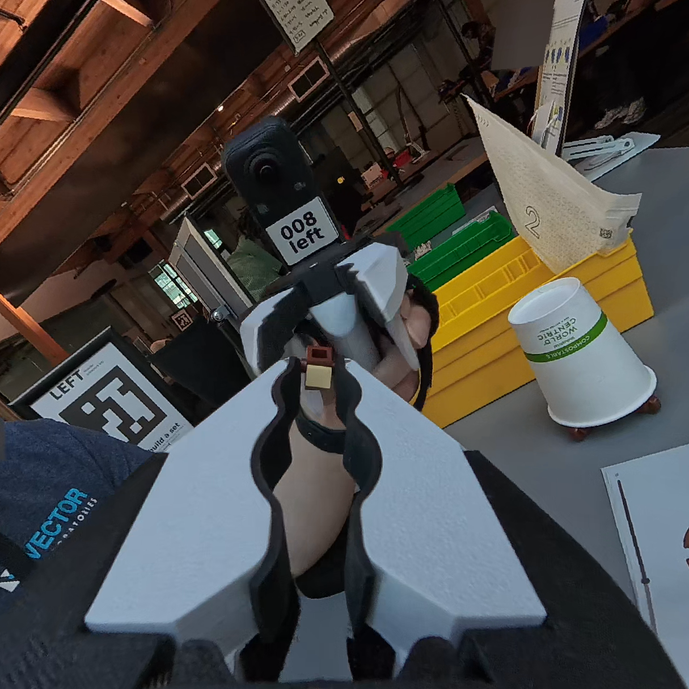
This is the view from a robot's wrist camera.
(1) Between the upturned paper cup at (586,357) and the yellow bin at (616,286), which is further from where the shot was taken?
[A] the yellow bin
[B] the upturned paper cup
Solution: [A] the yellow bin
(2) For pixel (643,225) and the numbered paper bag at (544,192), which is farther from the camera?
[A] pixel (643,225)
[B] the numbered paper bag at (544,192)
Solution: [A] pixel (643,225)
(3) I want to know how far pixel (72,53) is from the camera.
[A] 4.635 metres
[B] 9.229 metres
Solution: [A] 4.635 metres
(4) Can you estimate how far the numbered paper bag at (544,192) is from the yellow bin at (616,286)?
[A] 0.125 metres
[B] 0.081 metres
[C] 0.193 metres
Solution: [A] 0.125 metres
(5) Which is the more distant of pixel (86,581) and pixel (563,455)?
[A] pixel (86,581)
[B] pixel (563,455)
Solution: [B] pixel (563,455)
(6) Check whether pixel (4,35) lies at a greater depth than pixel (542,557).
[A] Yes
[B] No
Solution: [A] Yes
